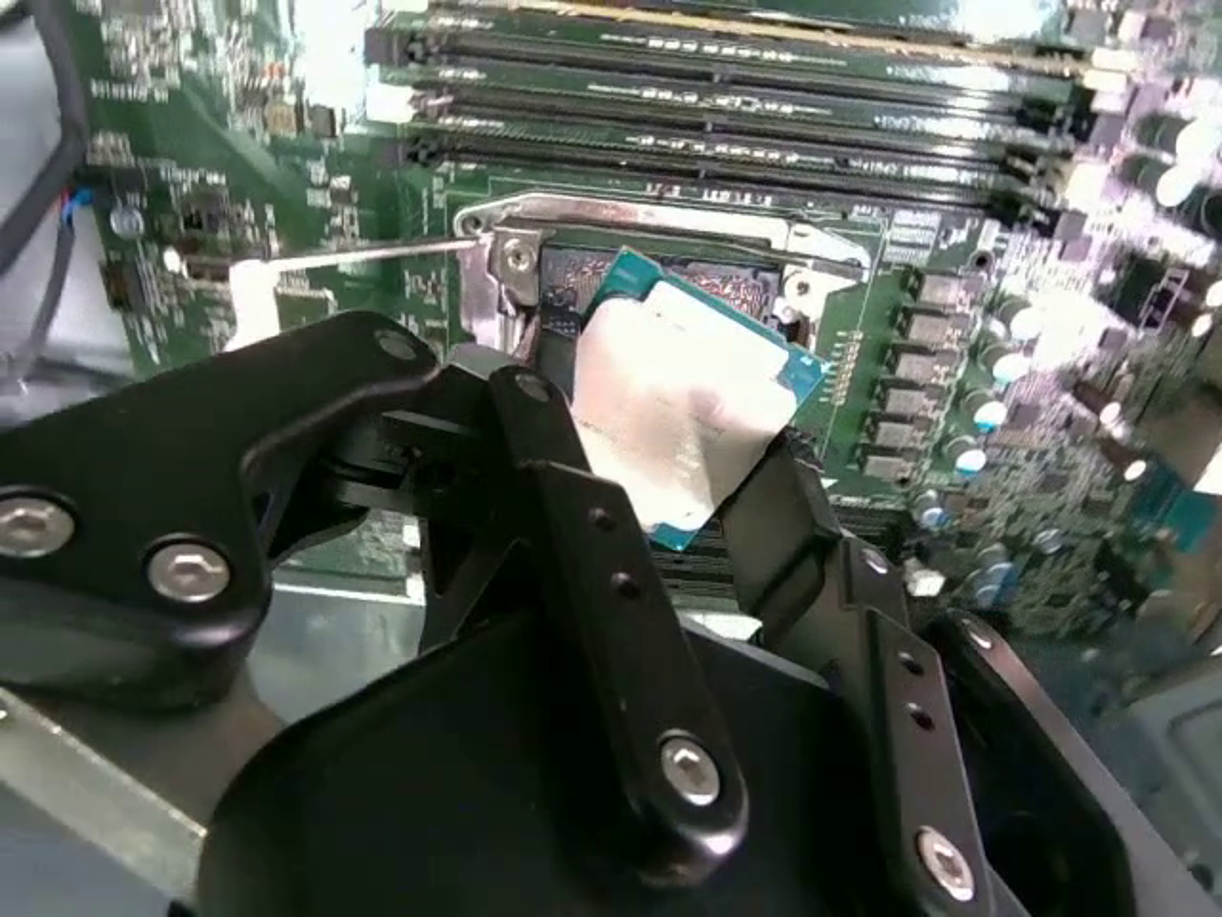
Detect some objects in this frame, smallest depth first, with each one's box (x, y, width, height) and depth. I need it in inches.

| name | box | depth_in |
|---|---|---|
| black RAM slot | [367, 31, 658, 86] | 5.9 |
| black cable | [0, 218, 74, 174] | 6.3 |
| black cable | [0, 0, 88, 275] | 6.4 |
| black RAM slot | [380, 134, 626, 82] | 6.5 |
| black RAM slot | [433, 86, 575, 82] | 6.6 |
| cylindrical capacitor | [1123, 157, 76, 51] | 6.6 |
| cylindrical capacitor | [1176, 185, 46, 58] | 6.9 |
| cylindrical capacitor | [1186, 267, 36, 42] | 7.0 |
| cylindrical capacitor | [1170, 302, 44, 36] | 7.1 |
| green motherboard | [71, 0, 1151, 634] | 7.2 |
| cylindrical capacitor | [997, 296, 46, 46] | 7.3 |
| cylindrical capacitor | [980, 342, 51, 44] | 7.5 |
| cylindrical capacitor | [1071, 380, 52, 46] | 7.8 |
| cylindrical capacitor | [962, 390, 46, 42] | 7.8 |
| cylindrical capacitor | [1100, 437, 48, 46] | 8.0 |
| cylindrical capacitor | [941, 436, 46, 40] | 8.1 |
| cylindrical capacitor | [911, 489, 38, 42] | 8.5 |

